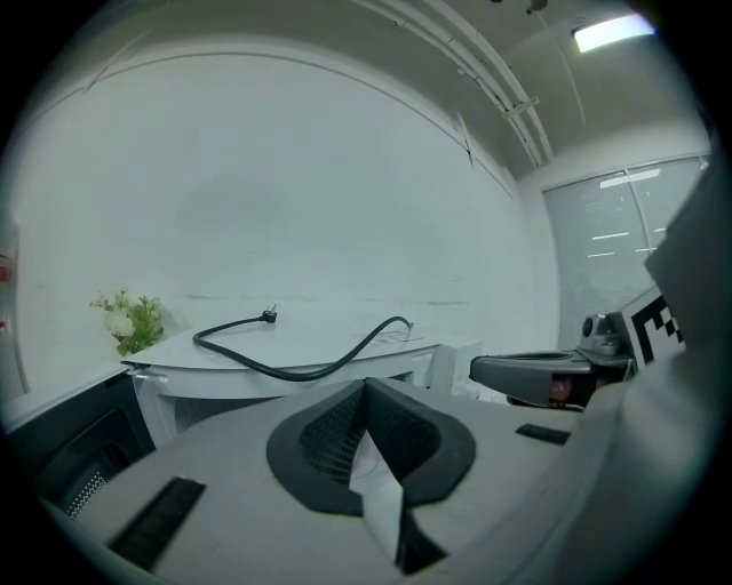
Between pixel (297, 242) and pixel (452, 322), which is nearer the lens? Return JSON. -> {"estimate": "pixel (297, 242)"}
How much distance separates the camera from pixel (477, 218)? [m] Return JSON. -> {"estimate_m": 0.952}
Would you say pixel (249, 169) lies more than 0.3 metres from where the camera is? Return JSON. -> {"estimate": true}
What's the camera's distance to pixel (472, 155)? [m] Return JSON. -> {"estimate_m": 1.108}
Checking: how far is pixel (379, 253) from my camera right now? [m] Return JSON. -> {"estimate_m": 0.570}
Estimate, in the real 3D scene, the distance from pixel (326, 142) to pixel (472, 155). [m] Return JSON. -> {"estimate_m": 1.365}
